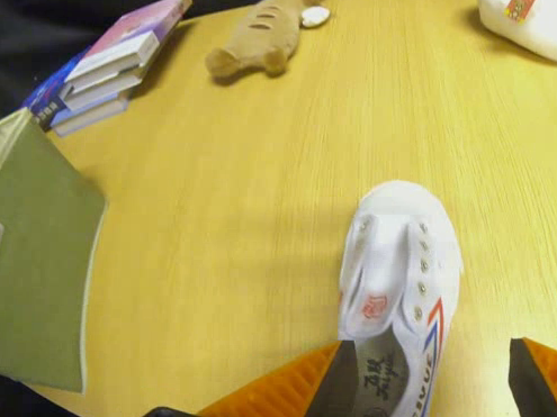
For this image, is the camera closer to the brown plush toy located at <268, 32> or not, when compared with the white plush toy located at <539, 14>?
No.
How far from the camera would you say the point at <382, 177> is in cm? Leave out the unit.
34.3
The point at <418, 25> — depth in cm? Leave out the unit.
48.4
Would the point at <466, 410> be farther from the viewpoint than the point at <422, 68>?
No.
